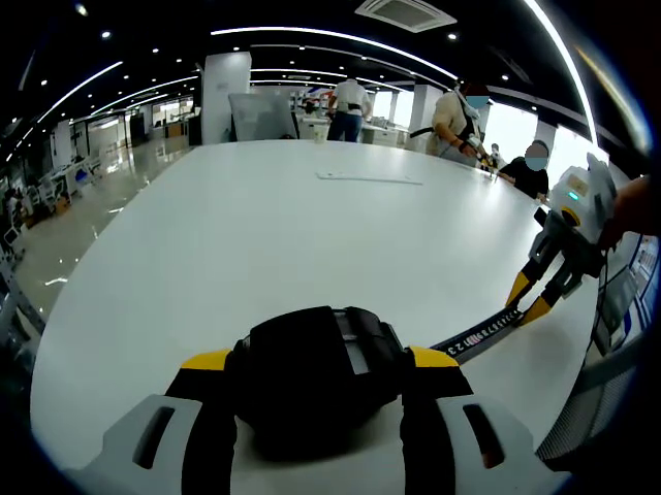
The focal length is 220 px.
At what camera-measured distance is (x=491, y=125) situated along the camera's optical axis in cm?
360.0

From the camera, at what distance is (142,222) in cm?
28.8

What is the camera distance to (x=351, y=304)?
206 mm

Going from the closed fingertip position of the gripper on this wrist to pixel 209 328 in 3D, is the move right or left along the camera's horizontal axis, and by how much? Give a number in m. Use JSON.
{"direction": "left", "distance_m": 0.106}

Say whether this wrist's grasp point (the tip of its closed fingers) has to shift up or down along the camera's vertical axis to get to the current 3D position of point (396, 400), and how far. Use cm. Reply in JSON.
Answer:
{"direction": "down", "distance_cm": 5.5}

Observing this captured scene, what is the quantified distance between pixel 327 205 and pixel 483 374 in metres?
0.342

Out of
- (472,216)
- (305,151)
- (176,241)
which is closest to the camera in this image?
(176,241)

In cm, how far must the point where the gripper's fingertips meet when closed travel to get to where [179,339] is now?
13.7

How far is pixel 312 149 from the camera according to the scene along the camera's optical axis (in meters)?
0.817

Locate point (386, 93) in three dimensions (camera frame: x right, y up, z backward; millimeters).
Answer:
(1842, 4780, -5186)

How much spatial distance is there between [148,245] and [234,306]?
191 mm

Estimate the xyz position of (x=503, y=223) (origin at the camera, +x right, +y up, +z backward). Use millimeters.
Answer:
(491, 76, -454)

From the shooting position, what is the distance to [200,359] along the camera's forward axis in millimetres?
80

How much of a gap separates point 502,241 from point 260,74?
693.4 centimetres

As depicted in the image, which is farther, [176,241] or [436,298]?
[176,241]

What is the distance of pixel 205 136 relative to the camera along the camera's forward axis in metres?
3.493

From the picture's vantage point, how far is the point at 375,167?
654mm

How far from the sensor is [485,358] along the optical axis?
154 mm

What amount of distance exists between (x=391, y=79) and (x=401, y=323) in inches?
277.86

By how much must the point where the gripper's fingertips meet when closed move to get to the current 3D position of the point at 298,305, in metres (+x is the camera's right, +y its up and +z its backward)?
(-0.029, 0.007, -0.084)

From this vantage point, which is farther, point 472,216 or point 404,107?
point 404,107

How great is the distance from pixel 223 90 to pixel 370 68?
374.4 cm

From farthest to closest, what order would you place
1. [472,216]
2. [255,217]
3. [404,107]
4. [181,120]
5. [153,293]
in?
[404,107] > [181,120] > [472,216] > [255,217] > [153,293]

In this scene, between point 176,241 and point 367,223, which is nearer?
point 176,241

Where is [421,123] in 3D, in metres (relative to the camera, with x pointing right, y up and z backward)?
(2.574, 3.428, -4.737)

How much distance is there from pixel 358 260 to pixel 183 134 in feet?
18.562

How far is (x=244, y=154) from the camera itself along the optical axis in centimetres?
68.9
